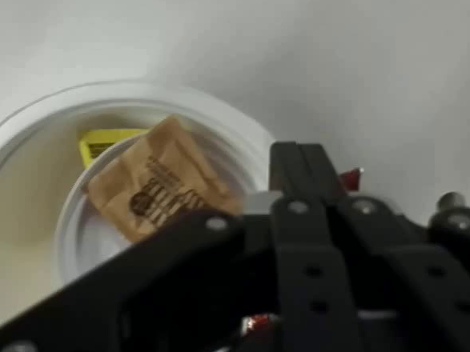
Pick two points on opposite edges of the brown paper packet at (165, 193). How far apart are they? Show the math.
Actual size: about 4.6 cm
Edges: (118, 232), (208, 159)
Size in pixels = sqrt((208 - 118)^2 + (232 - 159)^2) = 116 px
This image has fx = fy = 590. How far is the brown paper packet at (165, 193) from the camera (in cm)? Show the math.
Depth = focal length * actual size / size in pixels = 590 * 4.6 / 116 = 23.4 cm
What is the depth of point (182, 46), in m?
0.268
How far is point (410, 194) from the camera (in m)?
0.290
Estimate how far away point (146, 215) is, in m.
0.232
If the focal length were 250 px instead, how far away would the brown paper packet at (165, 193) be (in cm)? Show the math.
Depth = focal length * actual size / size in pixels = 250 * 4.6 / 116 = 9.9 cm
